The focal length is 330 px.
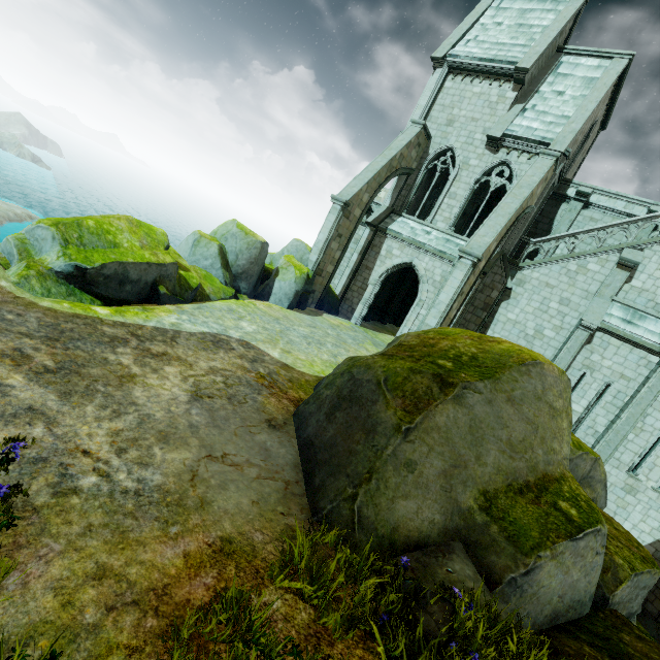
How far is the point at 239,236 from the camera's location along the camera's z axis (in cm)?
1356

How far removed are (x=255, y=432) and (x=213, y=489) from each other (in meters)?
1.54

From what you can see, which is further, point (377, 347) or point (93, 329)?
point (377, 347)

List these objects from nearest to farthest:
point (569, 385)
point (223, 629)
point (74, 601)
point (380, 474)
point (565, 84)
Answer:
point (74, 601), point (223, 629), point (380, 474), point (569, 385), point (565, 84)

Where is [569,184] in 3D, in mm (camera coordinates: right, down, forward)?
(13271, -8077, 18266)

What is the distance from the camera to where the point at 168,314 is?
28.3 ft

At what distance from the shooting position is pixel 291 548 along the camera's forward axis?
388 cm

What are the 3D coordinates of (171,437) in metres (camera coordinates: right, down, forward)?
(-2.24, 1.53, 4.68)

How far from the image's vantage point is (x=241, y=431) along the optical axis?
18.2ft

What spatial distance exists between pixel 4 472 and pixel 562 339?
19663 millimetres

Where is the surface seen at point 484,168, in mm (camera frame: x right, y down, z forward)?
(8278, -8666, 17719)

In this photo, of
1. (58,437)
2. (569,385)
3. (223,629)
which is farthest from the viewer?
(569,385)

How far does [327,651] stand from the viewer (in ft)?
9.39

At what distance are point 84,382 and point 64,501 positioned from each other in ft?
7.16

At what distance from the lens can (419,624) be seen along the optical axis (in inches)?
119

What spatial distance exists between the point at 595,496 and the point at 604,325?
30.6ft

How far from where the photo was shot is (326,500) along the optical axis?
4582mm

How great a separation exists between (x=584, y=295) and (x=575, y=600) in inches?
588

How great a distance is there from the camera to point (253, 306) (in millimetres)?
13102

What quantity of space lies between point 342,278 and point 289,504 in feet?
56.2

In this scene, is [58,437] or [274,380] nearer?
[58,437]

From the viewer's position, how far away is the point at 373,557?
381 centimetres
